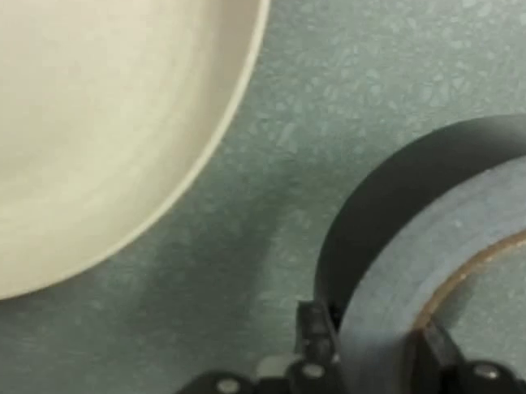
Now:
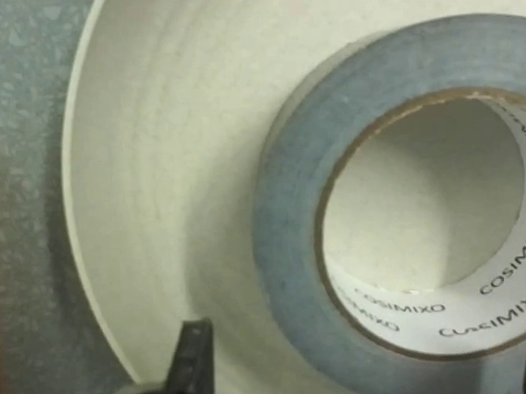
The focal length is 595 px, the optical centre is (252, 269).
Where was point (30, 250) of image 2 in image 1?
out of view
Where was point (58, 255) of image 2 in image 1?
out of view
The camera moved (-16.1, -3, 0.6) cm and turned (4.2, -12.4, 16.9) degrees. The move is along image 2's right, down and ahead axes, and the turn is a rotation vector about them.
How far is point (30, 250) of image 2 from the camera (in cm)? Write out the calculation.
Match in image 1: out of view, so can't triangulate
Estimated depth: about 23.7 cm
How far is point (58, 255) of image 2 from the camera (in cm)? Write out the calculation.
Match in image 1: out of view, so can't triangulate
Estimated depth: about 23.8 cm
